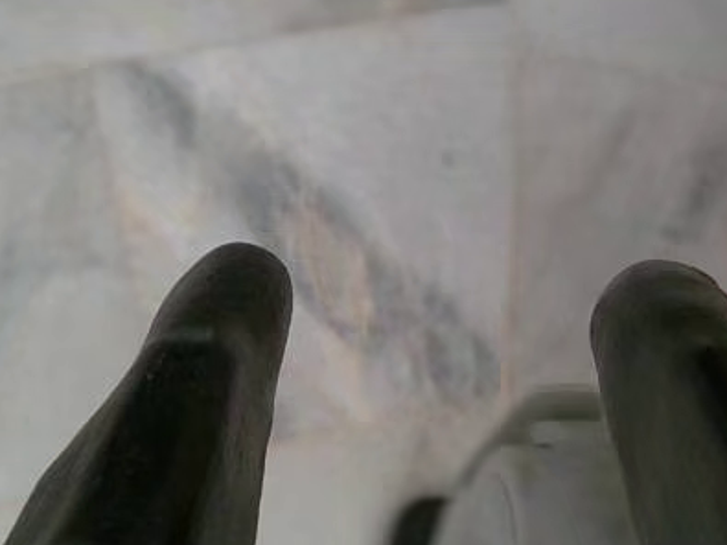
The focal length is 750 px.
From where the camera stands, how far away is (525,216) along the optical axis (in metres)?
0.615

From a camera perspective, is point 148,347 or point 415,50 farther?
point 415,50

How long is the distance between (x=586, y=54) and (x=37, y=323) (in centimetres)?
50.7

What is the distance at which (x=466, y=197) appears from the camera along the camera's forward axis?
2.019ft

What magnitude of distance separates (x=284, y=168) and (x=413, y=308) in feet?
0.506

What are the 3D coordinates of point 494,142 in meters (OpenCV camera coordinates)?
(0.109, -0.109, 0.627)

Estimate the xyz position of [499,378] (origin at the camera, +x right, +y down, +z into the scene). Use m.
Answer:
(0.107, 0.083, 0.587)

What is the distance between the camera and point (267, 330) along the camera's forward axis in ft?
0.299

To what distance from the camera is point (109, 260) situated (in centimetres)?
58.9

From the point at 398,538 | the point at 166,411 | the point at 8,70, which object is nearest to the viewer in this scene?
the point at 166,411

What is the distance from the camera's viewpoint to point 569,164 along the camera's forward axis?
628 millimetres

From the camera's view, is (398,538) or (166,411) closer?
(166,411)

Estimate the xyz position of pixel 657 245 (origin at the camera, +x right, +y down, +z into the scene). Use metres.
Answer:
(0.246, -0.023, 0.620)

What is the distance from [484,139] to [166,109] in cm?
26.4

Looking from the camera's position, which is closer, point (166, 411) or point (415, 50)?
point (166, 411)

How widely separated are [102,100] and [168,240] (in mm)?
130

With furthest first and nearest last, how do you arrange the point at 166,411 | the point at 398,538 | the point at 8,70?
1. the point at 8,70
2. the point at 398,538
3. the point at 166,411

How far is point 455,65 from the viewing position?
63.9 cm

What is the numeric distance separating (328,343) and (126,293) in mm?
161

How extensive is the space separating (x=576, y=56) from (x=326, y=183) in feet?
0.824

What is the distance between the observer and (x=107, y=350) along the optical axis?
0.575 meters

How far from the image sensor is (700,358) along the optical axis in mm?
73

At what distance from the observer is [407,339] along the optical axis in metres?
0.589
